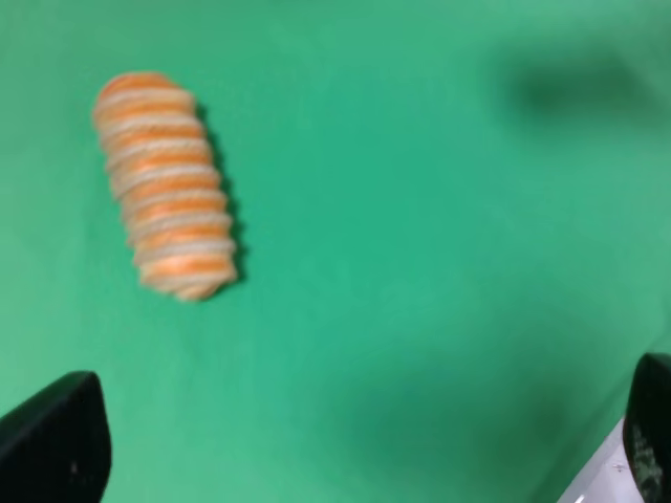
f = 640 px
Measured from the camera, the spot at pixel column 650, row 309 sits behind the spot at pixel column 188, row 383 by 99 millimeters.
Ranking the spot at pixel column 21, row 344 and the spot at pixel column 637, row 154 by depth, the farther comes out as the spot at pixel column 637, row 154.
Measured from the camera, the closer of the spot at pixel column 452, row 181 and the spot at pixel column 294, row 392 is the spot at pixel column 294, row 392.
